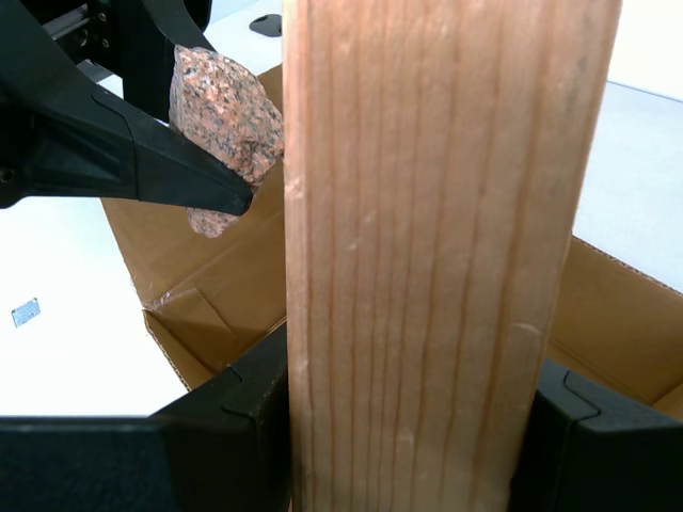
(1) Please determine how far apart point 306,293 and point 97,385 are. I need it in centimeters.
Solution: 34.9 cm
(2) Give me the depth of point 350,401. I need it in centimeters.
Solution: 6.7 cm
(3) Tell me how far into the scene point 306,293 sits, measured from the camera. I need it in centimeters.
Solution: 6.3 cm
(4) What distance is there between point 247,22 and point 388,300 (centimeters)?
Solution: 77.7 cm
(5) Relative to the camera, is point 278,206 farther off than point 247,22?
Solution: No
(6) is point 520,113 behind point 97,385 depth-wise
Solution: No
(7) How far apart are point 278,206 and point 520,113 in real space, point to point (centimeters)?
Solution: 23.4 cm
